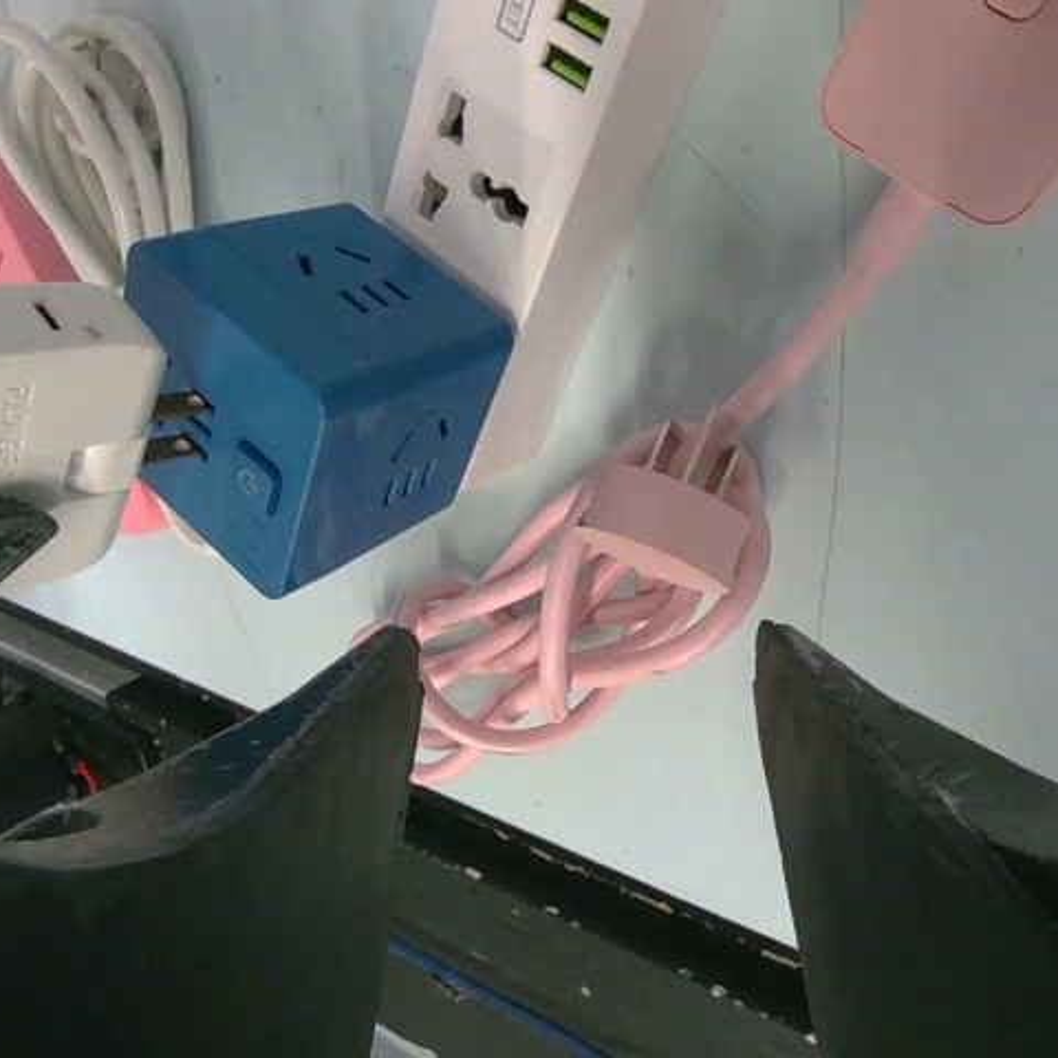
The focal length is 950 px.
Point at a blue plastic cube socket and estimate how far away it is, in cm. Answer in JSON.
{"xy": [338, 347], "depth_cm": 18.5}
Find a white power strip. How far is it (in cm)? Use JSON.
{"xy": [552, 87], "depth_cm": 19.4}
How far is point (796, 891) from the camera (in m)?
0.119
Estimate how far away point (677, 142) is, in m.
0.215
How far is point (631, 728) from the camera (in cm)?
28.8
